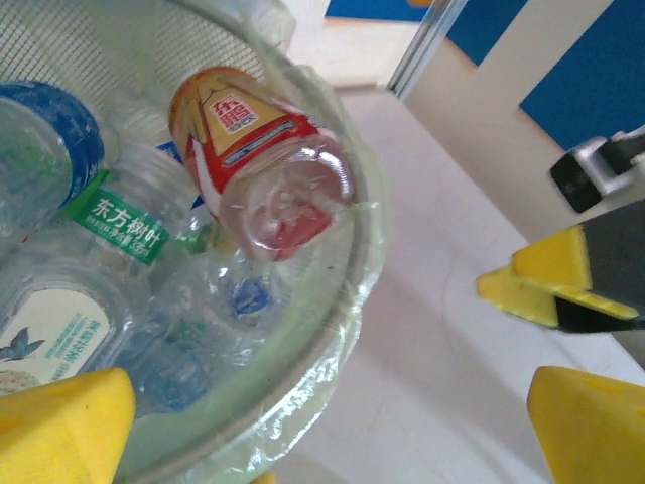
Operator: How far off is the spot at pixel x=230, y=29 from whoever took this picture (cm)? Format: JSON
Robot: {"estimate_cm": 22.9}
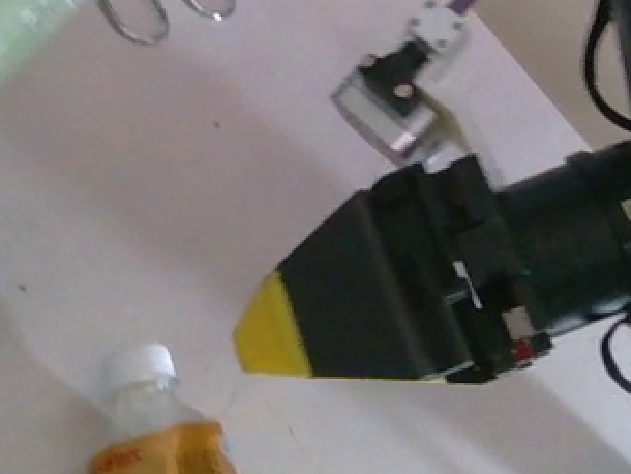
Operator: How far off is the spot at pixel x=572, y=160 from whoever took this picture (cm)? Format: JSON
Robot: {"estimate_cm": 28.6}
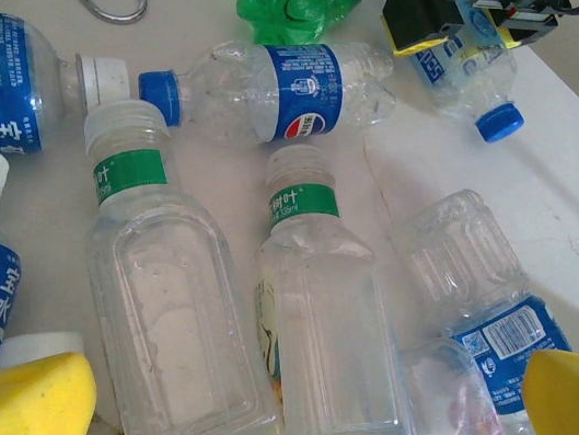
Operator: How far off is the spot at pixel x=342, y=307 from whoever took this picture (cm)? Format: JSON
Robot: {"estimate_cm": 19.5}
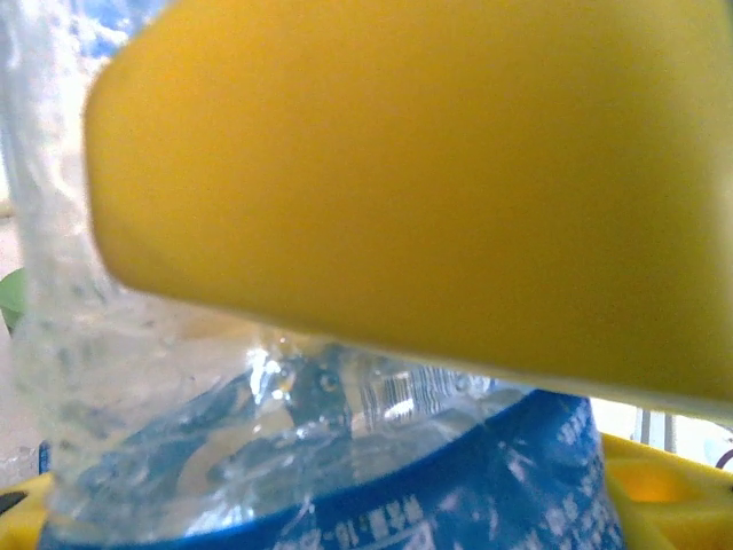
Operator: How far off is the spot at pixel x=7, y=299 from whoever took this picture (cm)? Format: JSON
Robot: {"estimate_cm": 31.4}
